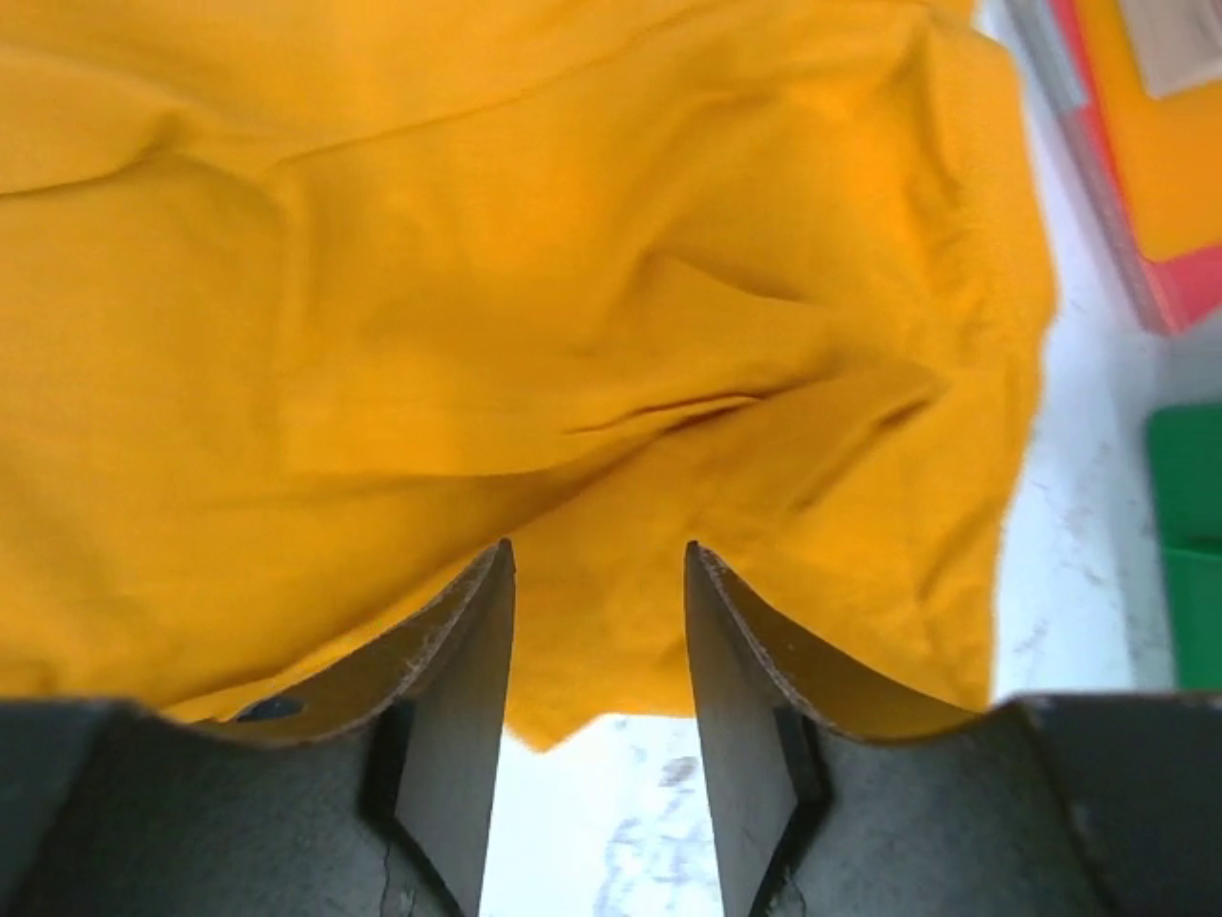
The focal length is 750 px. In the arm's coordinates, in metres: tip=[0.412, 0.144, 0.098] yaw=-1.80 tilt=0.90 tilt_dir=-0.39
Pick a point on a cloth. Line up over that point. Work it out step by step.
Cloth: pixel (384, 287)
Spot straight below the gripper: (550, 535)
Gap right in the image ~ -0.047 m
Gap up in the image ~ 0.071 m
Image right, in the arm's axes = (cos(yaw), sin(yaw)) = (cos(-1.80), sin(-1.80)) = (-0.227, -0.974)
Image up, in the arm's axes = (-sin(yaw), cos(yaw)) = (0.974, -0.227)
Move = gap right * image right + gap up * image up = -0.047 * (-0.227, -0.974) + 0.071 * (0.974, -0.227) = (0.080, 0.030) m
New position = tip + move = (0.412, 0.144) + (0.080, 0.030) = (0.492, 0.174) m
Length of the move = sqrt(0.080**2 + 0.030**2) = 0.085 m
Lined up before the move (within 0.02 m)? 0.085 >= 0.02, so no
